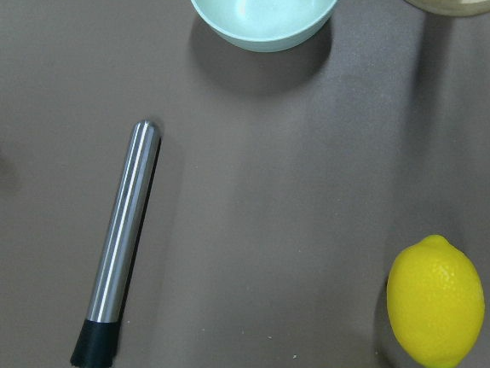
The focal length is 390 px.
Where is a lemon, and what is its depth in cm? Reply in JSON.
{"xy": [435, 303], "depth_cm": 25.7}
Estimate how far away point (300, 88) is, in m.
0.36
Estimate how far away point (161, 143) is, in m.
0.36
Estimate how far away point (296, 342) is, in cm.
31.9
